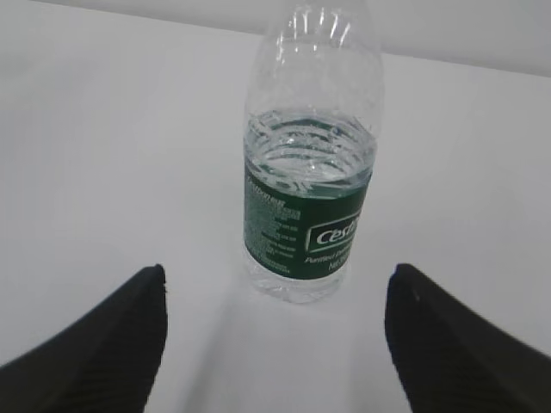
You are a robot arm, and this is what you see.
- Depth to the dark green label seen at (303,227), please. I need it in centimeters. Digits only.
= 18.9
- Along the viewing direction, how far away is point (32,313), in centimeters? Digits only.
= 21.7
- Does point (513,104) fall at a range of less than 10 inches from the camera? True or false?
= False
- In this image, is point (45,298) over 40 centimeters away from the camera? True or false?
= False
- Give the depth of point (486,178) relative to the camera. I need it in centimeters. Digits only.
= 32.3
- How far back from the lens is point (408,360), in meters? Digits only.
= 0.100
